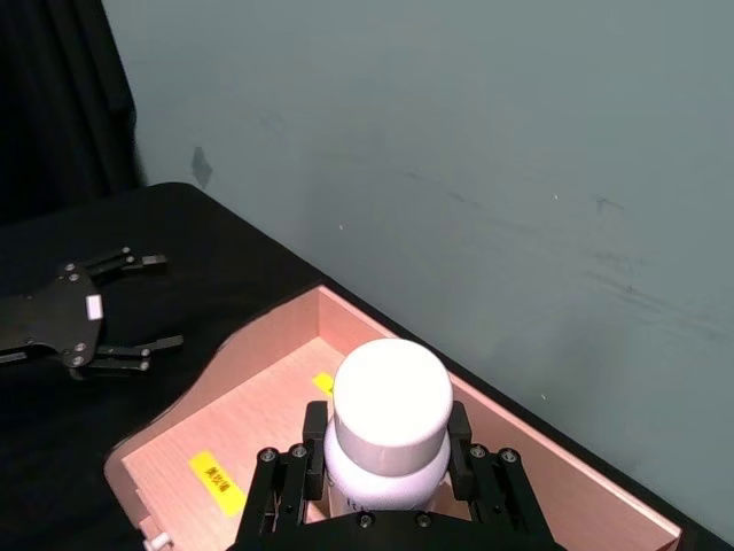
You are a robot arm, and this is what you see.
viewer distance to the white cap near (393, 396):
0.125 m
